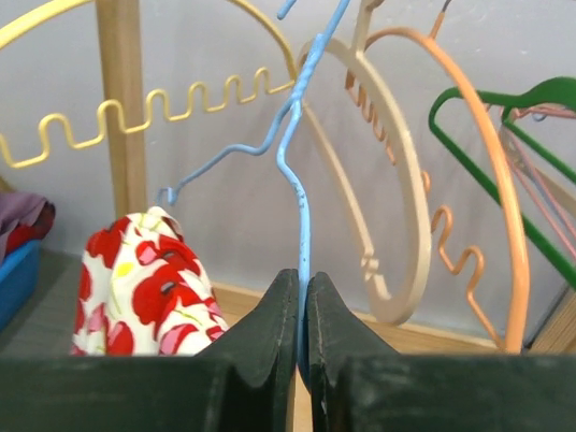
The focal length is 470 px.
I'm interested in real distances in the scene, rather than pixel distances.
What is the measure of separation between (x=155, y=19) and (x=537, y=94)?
47.1 centimetres

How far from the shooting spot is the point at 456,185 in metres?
0.686

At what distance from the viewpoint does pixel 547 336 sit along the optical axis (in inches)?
21.89

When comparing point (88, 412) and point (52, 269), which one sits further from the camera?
point (52, 269)

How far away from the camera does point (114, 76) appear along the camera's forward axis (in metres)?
0.397

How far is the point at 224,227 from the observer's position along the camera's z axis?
2.535 ft

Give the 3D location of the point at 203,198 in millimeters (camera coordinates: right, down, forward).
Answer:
(-133, -28, 746)

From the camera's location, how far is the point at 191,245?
800 mm

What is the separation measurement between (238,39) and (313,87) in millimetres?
117

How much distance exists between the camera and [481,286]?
2.568 feet

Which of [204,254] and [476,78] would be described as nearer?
[476,78]

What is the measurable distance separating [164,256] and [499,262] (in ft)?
2.021

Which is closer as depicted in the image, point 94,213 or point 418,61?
point 418,61

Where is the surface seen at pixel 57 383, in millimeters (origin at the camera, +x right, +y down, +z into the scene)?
(-16, 12, 33)

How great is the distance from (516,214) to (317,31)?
41.0 cm

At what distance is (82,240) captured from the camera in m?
0.814

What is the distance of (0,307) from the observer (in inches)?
24.23

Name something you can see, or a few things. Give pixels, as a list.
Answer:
- blue wire hanger (296, 101)
